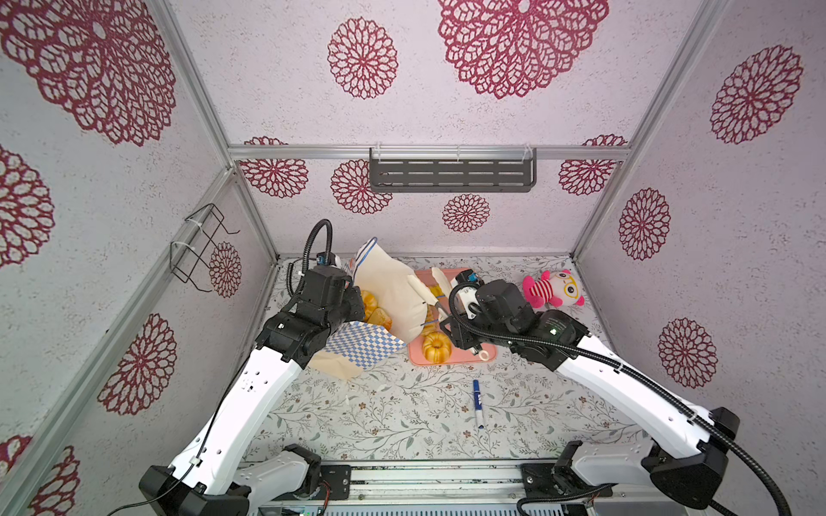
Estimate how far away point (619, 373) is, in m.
0.440
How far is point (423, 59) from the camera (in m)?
0.785
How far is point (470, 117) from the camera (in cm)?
88.7
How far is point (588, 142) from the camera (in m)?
0.952
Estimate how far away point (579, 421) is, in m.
0.849
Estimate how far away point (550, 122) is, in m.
0.904
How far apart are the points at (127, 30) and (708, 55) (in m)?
1.249
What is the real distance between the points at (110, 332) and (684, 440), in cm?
91.9
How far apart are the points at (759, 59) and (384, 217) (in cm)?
95.9
